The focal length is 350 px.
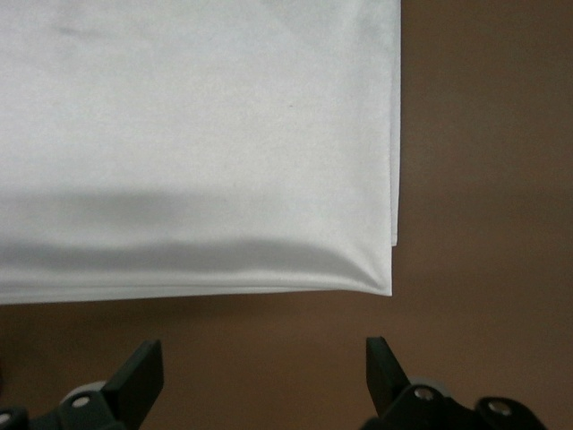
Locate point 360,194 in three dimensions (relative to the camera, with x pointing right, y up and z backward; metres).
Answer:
(0.060, 0.018, -0.289)

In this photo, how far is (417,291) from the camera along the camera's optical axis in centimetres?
31.1

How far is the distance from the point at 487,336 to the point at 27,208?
0.416 metres

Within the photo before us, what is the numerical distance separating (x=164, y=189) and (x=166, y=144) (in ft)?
0.119

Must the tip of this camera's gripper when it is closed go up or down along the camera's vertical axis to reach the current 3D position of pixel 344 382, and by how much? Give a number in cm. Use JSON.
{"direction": "down", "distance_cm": 9.3}

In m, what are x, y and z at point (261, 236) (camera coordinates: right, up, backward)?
(-0.022, -0.016, -0.288)

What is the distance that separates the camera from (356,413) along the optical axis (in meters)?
0.320

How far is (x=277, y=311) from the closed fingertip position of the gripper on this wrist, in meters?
0.142

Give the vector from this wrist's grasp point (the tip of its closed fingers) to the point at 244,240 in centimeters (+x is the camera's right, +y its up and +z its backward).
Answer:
(-2.5, 4.0, -12.3)

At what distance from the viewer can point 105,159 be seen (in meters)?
0.277

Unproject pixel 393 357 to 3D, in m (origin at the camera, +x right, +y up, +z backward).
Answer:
(0.039, -0.053, -0.129)

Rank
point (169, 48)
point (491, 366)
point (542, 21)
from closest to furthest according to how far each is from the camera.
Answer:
1. point (169, 48)
2. point (542, 21)
3. point (491, 366)

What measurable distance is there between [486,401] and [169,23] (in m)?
0.306

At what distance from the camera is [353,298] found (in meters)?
0.308

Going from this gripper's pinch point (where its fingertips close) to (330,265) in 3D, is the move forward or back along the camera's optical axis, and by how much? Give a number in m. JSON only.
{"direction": "forward", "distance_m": 0.127}

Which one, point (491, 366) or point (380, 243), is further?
point (491, 366)

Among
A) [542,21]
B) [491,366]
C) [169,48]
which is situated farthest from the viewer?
[491,366]

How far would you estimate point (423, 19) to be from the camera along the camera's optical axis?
28.5 centimetres

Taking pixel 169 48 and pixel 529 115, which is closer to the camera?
pixel 169 48

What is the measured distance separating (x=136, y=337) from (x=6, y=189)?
6.24 inches

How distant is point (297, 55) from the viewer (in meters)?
0.277

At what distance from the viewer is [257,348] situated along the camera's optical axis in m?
0.307

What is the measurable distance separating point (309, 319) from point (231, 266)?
0.278 ft

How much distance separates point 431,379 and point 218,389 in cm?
19.7

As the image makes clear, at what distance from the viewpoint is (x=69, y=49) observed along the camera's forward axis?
0.877 feet

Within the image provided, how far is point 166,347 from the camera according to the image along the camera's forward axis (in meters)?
0.301

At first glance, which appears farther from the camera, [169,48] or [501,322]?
[501,322]
